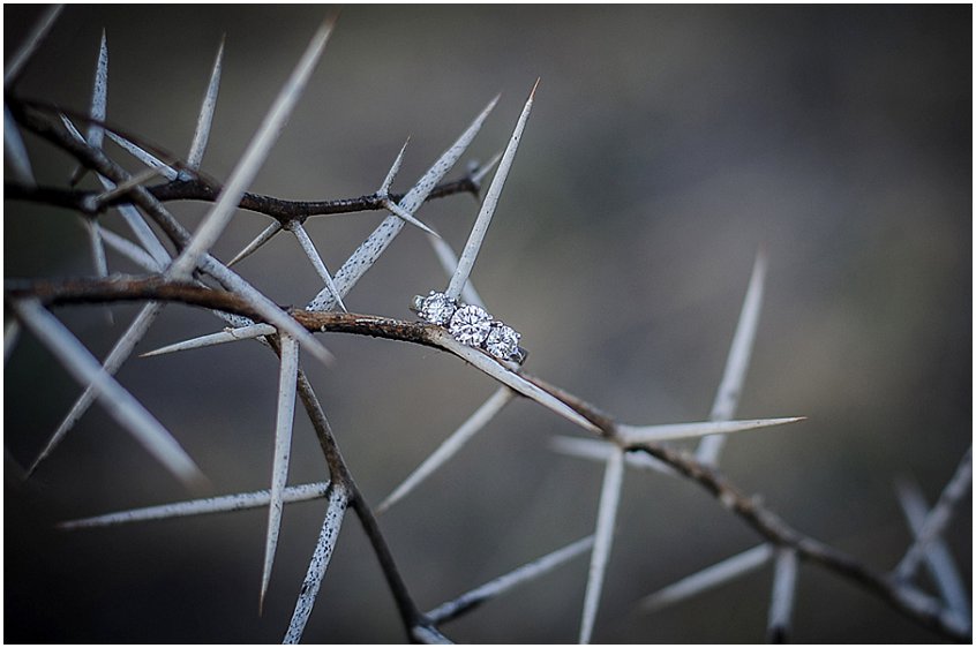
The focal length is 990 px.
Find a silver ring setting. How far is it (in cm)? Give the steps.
Location: (471, 325)
Edge pixels: (413, 298), (527, 355)
Apparent size = sqrt((527 - 413)**2 + (355 - 298)**2) = 127 px
Actual size ~ 1.8 cm
Depth = focal length * actual size / apparent size = 990 * 1.8 / 127 = 14.0 cm
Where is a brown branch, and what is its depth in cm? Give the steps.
Location: (594, 415)
Edge pixels: (13, 284), (968, 630)
Apparent size = sqrt((968 - 13)**2 + (630 - 284)**2) = 1016 px
Actual size ~ 16.4 cm
Depth = focal length * actual size / apparent size = 990 * 16.4 / 1016 = 16.0 cm
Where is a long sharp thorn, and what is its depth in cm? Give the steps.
Location: (279, 456)
Edge pixels: (261, 610), (291, 338)
Apparent size = sqrt((291 - 261)**2 + (610 - 338)**2) = 274 px
Actual size ~ 3.5 cm
Depth = focal length * actual size / apparent size = 990 * 3.5 / 274 = 12.6 cm
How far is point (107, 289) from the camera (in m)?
0.11
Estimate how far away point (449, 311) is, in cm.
13.7
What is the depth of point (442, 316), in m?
0.14
